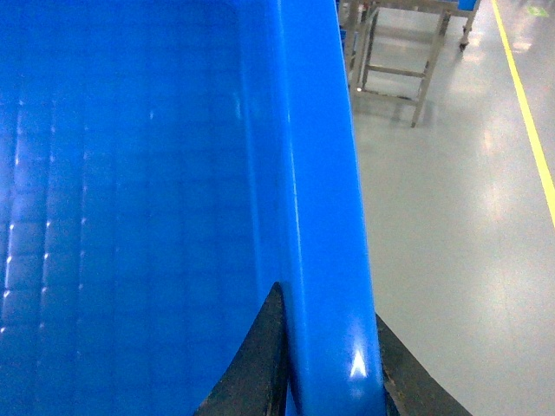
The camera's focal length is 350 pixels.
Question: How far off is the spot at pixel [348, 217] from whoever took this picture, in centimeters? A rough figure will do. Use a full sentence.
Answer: The spot at pixel [348, 217] lies at roughly 7 centimeters from the camera.

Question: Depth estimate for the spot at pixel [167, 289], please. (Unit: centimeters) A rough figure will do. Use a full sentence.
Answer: Seen from the camera, the spot at pixel [167, 289] lies at a depth of 21 centimeters.

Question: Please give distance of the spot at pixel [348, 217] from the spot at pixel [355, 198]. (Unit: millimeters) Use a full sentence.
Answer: The spot at pixel [348, 217] and the spot at pixel [355, 198] sit about 4 millimeters from each other.

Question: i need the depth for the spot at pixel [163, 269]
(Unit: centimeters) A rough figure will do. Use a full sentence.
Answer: From where the picture was taken, the spot at pixel [163, 269] is about 21 centimeters away.

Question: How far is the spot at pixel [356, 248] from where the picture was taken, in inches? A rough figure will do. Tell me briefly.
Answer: The depth of the spot at pixel [356, 248] is 3 inches.

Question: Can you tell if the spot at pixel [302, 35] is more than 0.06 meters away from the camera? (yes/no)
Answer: yes

